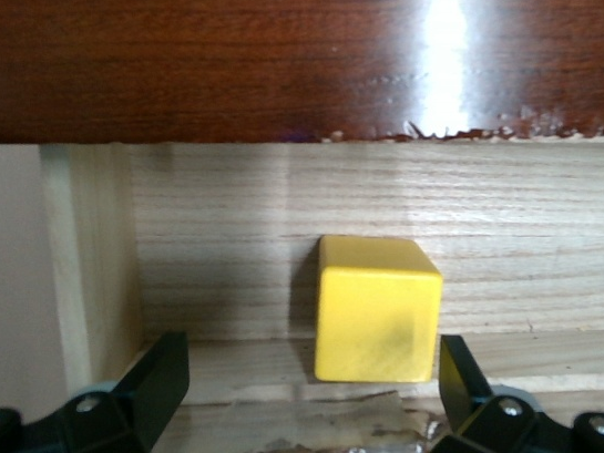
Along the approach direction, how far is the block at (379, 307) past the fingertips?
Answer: Close to 1.2cm.
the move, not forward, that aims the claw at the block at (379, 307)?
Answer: 2.4cm to the right and 1.0cm up.
